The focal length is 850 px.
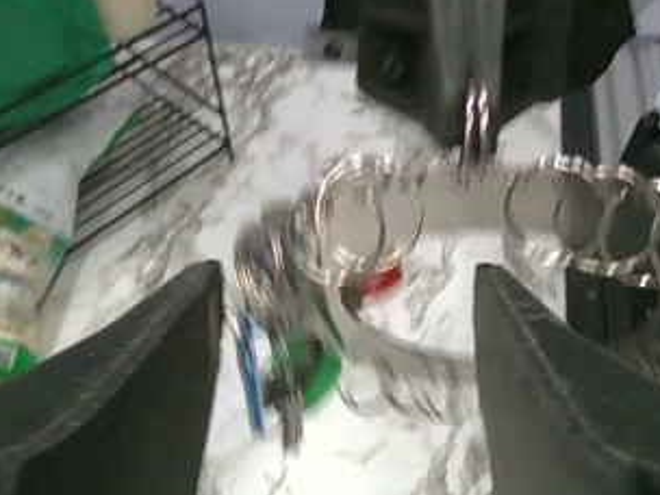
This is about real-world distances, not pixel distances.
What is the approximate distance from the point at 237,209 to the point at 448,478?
0.298 meters

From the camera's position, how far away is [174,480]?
0.116 m

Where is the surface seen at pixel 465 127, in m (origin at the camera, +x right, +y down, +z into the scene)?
(0.028, -0.025, 0.174)

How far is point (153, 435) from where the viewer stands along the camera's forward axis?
105 millimetres

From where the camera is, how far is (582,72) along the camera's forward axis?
35.8cm

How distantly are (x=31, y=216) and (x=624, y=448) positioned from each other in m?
0.625

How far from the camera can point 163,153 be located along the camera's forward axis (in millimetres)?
788

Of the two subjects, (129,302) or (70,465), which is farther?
(129,302)

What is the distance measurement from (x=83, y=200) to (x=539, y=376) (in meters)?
0.703

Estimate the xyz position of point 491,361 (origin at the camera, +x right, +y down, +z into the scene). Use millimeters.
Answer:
(23, 16, 122)

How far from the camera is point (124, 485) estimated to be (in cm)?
9.5

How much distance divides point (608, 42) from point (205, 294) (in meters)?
0.278

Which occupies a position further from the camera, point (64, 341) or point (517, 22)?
point (64, 341)

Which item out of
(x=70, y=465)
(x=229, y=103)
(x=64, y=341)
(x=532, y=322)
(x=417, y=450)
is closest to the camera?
(x=70, y=465)

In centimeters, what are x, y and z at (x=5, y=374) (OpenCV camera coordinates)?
(-22.3, 8.6, 60.8)

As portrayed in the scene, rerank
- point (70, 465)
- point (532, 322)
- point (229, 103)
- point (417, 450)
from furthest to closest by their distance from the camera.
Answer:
point (229, 103) → point (417, 450) → point (532, 322) → point (70, 465)

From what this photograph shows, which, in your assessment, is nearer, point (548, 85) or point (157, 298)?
point (157, 298)

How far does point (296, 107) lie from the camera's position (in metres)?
0.828

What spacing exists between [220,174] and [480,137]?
2.021ft

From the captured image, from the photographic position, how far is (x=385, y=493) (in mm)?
571

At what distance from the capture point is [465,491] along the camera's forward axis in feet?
1.865

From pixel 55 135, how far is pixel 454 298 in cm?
33.5

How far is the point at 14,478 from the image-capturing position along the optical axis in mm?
68
